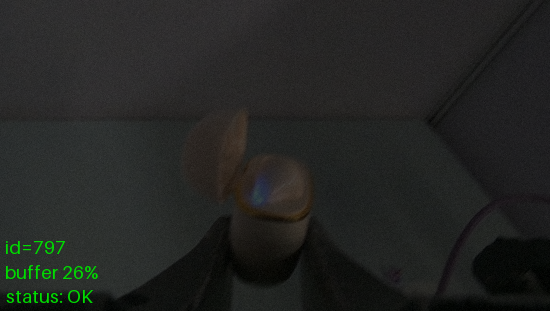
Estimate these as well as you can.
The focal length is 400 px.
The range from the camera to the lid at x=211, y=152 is 10.7 cm.
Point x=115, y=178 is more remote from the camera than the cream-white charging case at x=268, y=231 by 45.3 cm.
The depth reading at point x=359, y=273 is 9.0 cm.
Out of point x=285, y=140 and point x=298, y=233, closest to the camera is point x=298, y=233.
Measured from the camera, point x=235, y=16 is 59.8 cm away.
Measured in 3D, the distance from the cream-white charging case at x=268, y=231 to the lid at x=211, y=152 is 2.7 cm.
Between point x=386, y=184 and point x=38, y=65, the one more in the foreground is point x=38, y=65.
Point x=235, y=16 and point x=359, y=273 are 56.5 cm apart.
